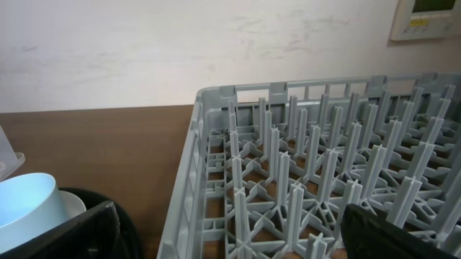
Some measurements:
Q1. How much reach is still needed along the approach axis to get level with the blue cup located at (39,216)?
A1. Roughly 0.089 metres

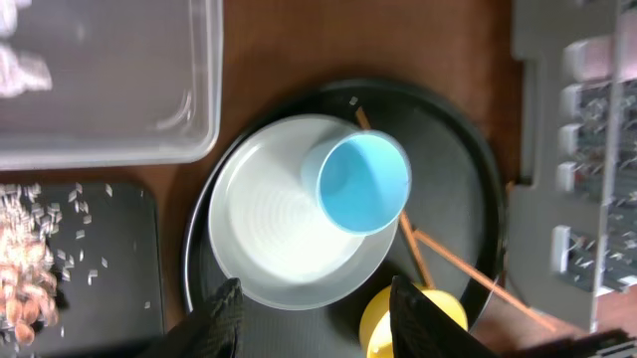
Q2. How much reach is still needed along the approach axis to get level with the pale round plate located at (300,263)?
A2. Roughly 0.191 metres

